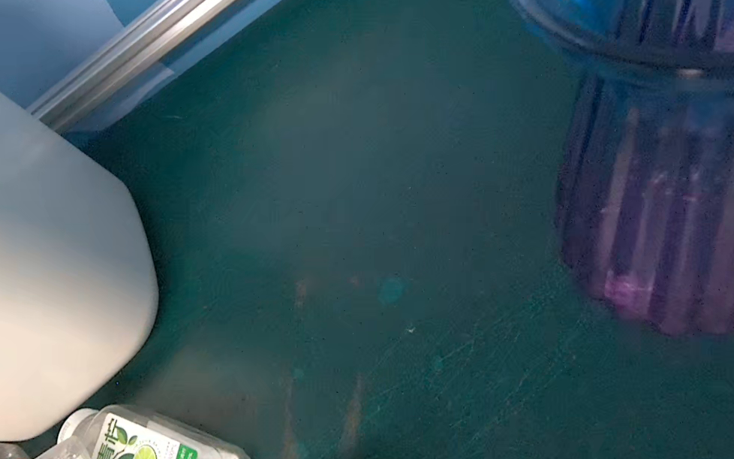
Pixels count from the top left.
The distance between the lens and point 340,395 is 340 mm.
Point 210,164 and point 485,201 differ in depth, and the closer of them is point 485,201.
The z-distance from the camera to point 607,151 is 191 mm.
